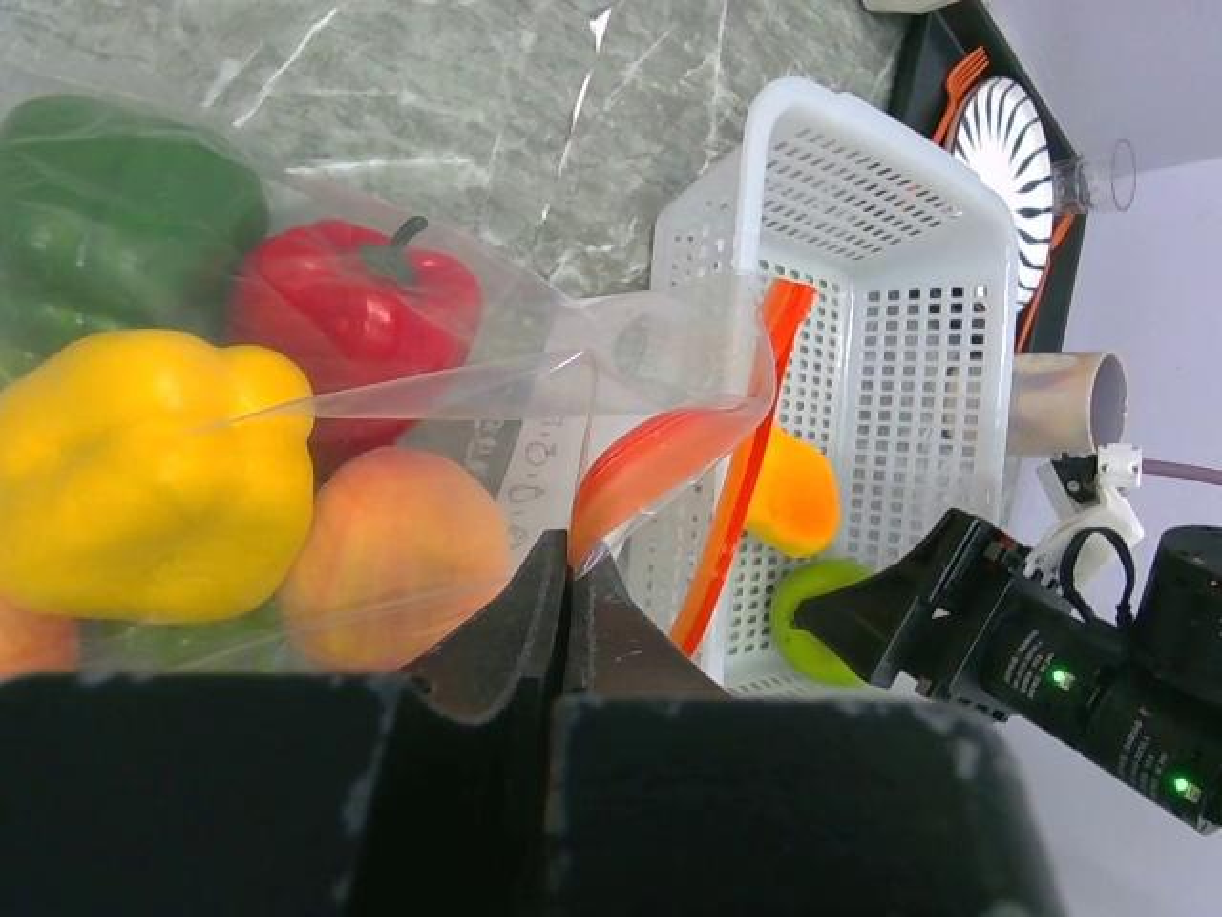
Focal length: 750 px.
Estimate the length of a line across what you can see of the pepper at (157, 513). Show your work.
Real span ≈ 7.7 cm
Edges: (157, 329), (157, 621)
Span in pixels = 621 - 329 = 292 px
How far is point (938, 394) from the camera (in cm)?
49.3
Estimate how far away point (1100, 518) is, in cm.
37.0
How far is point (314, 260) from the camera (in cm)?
24.8
